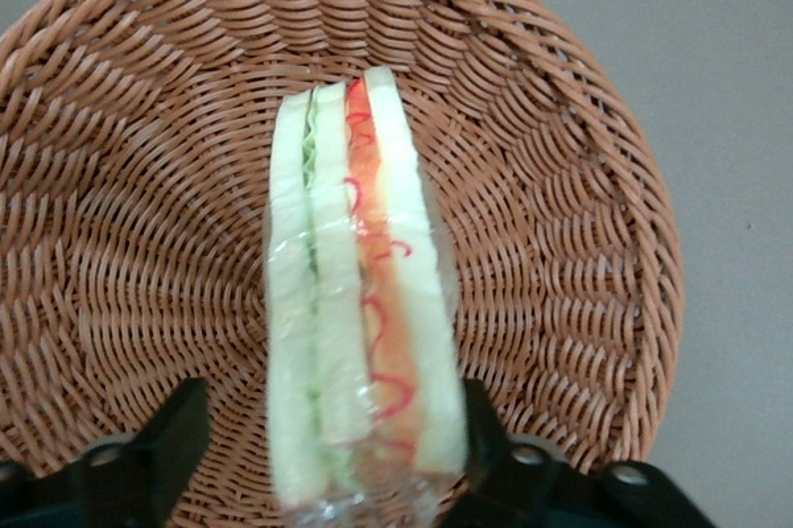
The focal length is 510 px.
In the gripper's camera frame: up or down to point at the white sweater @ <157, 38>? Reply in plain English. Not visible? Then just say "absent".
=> absent
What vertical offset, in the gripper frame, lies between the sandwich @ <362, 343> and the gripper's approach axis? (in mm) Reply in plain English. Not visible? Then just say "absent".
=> Relative to where the jaws point in the wrist view, the sandwich @ <362, 343> is 28mm up.
